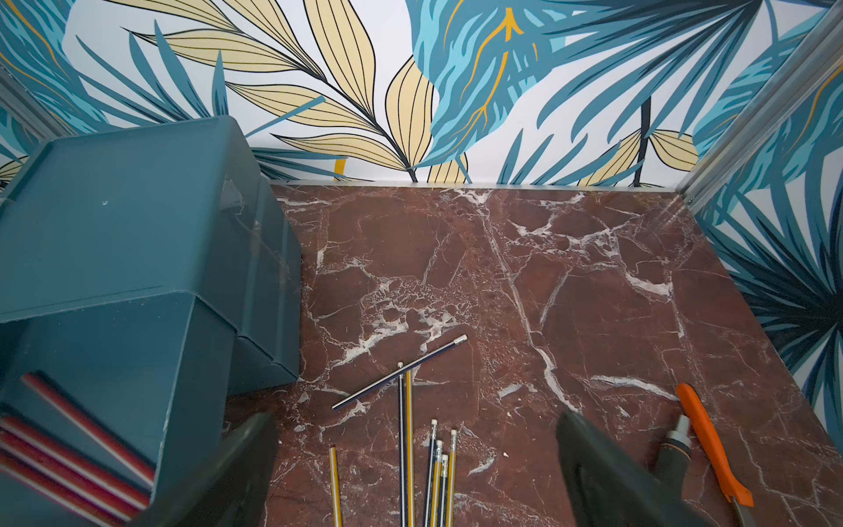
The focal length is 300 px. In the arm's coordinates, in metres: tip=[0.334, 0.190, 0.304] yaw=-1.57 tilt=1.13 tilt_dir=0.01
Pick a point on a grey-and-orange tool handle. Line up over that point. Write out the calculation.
Grey-and-orange tool handle: at (736, 492)
Going straight down, the gripper lands at: (422, 484)
Error right in the picture ≈ 0.318 m
Error up in the picture ≈ -0.006 m
Picture right, in the arm's axes = (cos(yaw), sin(yaw)) = (cos(-1.57), sin(-1.57)) = (0.001, -1.000)
Picture up, in the arm's axes = (-sin(yaw), cos(yaw)) = (1.000, 0.001)
Move = error right · picture right + error up · picture up = 0.318 · (0.001, -1.000) + (-0.006) · (1.000, 0.001) = (-0.006, -0.318) m
Goal = tip + move = (0.334, 0.190) + (-0.006, -0.318) = (0.328, -0.128) m
Distance to move = √((-0.006)² + (-0.318)²) = 0.318 m
Lined up before the move (within 0.02 m)? 0.318 ≥ 0.02, so no
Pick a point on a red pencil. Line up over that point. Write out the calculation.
Red pencil: at (142, 469)
Going straight down, the gripper lands at: (422, 484)
Error right in the picture ≈ -0.197 m
Error up in the picture ≈ 0.000 m
Picture right, in the arm's axes = (cos(yaw), sin(yaw)) = (cos(-1.57), sin(-1.57)) = (0.001, -1.000)
Picture up, in the arm's axes = (-sin(yaw), cos(yaw)) = (1.000, 0.001)
Move = error right · picture right + error up · picture up = -0.197 · (0.001, -1.000) + 0.000 · (1.000, 0.001) = (0.000, 0.197) m
Goal = tip + move = (0.334, 0.190) + (0.000, 0.197) = (0.334, 0.387) m
Distance to move = √(0.000² + 0.197²) = 0.197 m
Lined up before the move (within 0.02 m)? 0.197 ≥ 0.02, so no
